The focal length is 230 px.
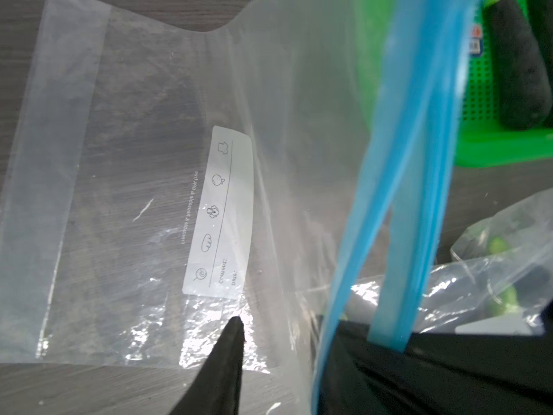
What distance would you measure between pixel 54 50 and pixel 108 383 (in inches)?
9.59

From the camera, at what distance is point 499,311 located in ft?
0.679

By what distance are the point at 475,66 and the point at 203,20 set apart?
0.996 ft

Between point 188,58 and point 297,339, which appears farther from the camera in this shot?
point 297,339

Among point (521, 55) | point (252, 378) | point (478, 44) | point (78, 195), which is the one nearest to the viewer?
point (78, 195)

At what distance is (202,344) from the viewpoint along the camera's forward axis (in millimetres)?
205

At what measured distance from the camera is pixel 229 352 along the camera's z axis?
0.246 feet

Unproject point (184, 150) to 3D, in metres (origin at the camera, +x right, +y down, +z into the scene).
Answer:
(-0.077, -0.045, 0.192)

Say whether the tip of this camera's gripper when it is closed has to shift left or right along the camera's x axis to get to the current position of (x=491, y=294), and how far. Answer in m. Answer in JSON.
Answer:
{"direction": "right", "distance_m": 0.190}

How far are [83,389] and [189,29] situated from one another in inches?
11.17

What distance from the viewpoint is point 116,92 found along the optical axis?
0.177 m

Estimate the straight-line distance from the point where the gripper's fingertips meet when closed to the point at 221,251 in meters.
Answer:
0.118

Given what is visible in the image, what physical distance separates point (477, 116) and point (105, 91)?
379 mm

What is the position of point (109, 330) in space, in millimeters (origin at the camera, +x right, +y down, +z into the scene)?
(-134, 92, 186)

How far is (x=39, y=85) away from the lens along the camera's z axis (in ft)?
0.537

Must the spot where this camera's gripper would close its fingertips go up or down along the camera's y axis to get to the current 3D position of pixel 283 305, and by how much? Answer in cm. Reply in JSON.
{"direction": "down", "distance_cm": 3.7}

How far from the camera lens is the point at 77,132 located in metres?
0.172

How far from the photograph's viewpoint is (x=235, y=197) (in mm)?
204

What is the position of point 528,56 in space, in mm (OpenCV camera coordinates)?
(263, -148, 241)

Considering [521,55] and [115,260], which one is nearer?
[115,260]

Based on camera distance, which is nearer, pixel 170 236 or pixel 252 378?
pixel 170 236

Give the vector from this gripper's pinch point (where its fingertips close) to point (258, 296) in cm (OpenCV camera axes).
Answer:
(-1.5, 2.8, 11.6)

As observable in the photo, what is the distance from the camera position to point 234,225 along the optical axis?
8.08 inches

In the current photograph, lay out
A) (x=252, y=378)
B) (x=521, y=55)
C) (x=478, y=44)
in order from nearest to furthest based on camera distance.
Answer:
1. (x=252, y=378)
2. (x=521, y=55)
3. (x=478, y=44)

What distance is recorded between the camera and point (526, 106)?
0.248 m
